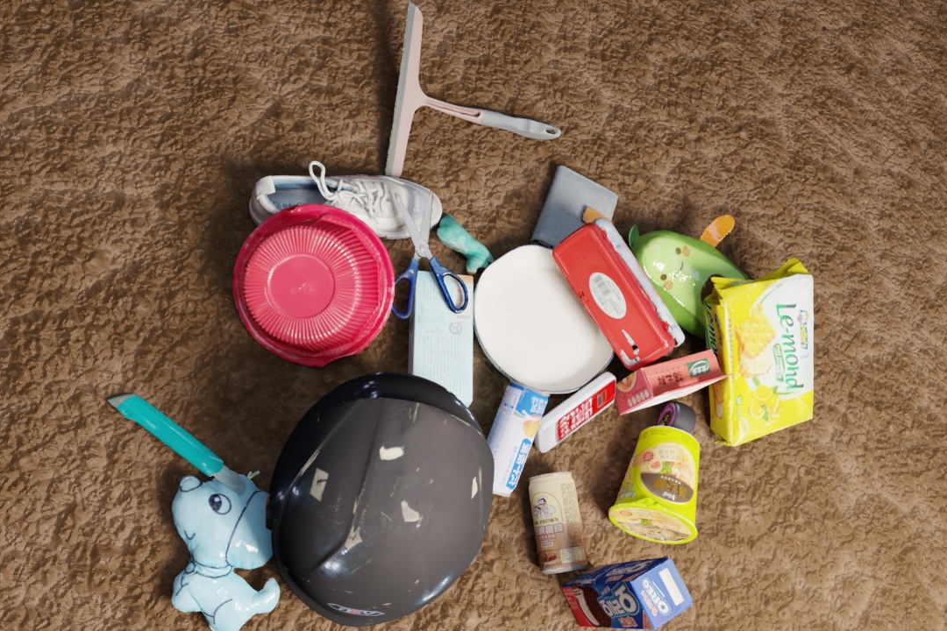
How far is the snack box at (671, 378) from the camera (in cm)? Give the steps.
Edges: (615, 396), (718, 365)
Actual size ~ 14.2 cm
Apparent size = sqrt((718 - 615)**2 + (396 - 365)**2) = 108 px
Focal length ~ 800 px
Depth = focal length * actual size / apparent size = 800 * 14.2 / 108 = 105.2 cm
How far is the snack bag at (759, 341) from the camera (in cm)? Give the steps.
Edges: (760, 277), (767, 435)
Actual size ~ 21.7 cm
Apparent size = sqrt((767 - 760)**2 + (435 - 277)**2) = 158 px
Depth = focal length * actual size / apparent size = 800 * 21.7 / 158 = 109.9 cm
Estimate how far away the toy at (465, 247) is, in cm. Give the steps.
Edges: (441, 218), (484, 268)
Actual size ~ 8.8 cm
Apparent size = sqrt((484 - 441)**2 + (268 - 218)**2) = 66 px
Depth = focal length * actual size / apparent size = 800 * 8.8 / 66 = 106.7 cm
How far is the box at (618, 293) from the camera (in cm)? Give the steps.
Edges: (575, 230), (659, 358)
Actual size ~ 20.5 cm
Apparent size = sqrt((659 - 575)**2 + (358 - 230)**2) = 153 px
Depth = focal length * actual size / apparent size = 800 * 20.5 / 153 = 107.2 cm
